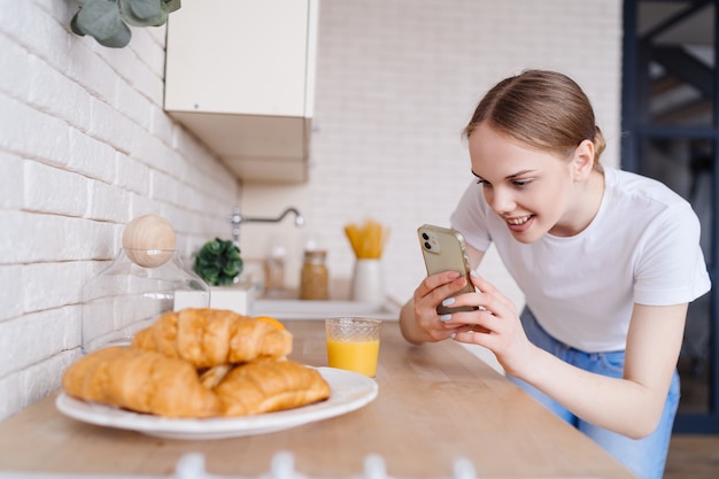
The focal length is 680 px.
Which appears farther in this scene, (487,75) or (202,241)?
(487,75)

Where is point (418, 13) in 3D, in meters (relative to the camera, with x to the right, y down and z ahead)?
(0.34, -1.29, 3.87)

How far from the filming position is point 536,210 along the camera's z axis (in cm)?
128

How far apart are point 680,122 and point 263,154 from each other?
303 cm

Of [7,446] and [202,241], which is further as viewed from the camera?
[202,241]

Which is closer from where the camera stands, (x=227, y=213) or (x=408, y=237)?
(x=227, y=213)

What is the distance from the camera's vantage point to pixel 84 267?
3.41 ft

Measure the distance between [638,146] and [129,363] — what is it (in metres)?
3.99

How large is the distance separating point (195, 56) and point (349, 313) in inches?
48.2

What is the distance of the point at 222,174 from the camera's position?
2.73m

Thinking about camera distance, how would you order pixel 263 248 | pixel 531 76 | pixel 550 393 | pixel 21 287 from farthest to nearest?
pixel 263 248 → pixel 531 76 → pixel 550 393 → pixel 21 287

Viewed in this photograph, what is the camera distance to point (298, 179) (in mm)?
3475

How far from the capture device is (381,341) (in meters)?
1.58

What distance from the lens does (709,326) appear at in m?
4.09

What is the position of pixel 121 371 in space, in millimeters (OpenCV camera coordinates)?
(-240, 133, 682)

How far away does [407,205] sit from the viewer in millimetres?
3854

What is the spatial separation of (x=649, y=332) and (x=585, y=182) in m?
0.38

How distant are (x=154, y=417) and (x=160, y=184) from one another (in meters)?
0.92

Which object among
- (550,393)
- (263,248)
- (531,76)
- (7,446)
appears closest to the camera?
(7,446)

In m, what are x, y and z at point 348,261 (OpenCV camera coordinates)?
(-0.06, 0.12, 3.83)

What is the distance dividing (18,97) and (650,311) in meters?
1.01

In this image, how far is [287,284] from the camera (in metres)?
3.70

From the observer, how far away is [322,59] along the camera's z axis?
3.83 m
